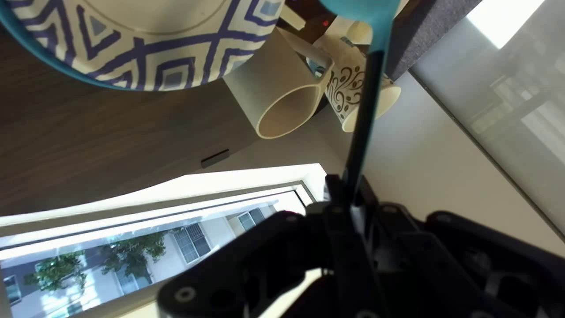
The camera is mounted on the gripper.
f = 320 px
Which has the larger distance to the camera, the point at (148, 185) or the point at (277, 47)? The point at (148, 185)
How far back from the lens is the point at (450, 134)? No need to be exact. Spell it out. One hundred seventy centimetres
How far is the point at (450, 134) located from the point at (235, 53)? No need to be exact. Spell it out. One hundred seventy-two centimetres
